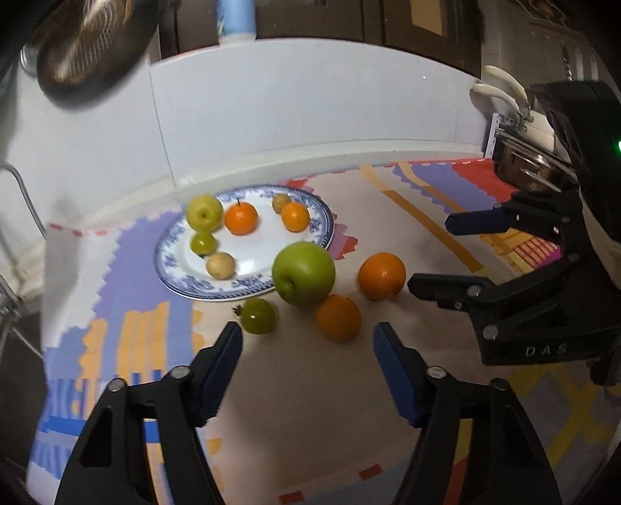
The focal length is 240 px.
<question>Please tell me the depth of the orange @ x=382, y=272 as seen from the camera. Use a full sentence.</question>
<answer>The range from the camera to the orange @ x=382, y=272 is 18.0 cm.</answer>
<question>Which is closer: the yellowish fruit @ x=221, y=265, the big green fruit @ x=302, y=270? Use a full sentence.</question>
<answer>Of the yellowish fruit @ x=221, y=265 and the big green fruit @ x=302, y=270, the camera is closer to the big green fruit.</answer>
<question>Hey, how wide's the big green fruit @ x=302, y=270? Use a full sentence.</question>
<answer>The true width of the big green fruit @ x=302, y=270 is 4.8 cm.</answer>
